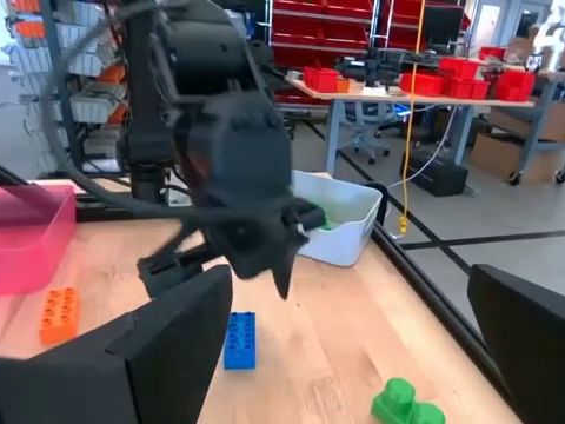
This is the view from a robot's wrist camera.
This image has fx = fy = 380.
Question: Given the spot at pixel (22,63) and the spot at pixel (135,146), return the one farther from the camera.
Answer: Between the spot at pixel (22,63) and the spot at pixel (135,146), the more distant from the lens is the spot at pixel (22,63).

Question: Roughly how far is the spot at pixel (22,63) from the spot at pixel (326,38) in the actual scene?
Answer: A string stretched from the spot at pixel (22,63) to the spot at pixel (326,38) would measure 2.56 metres.

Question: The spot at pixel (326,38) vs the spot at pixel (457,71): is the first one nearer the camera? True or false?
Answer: false

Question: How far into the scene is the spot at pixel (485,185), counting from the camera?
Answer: In camera coordinates, the spot at pixel (485,185) has a depth of 3.19 metres.

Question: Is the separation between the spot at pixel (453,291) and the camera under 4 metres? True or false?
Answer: true

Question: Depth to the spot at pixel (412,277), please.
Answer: From the lens, the spot at pixel (412,277) is about 0.52 metres away.

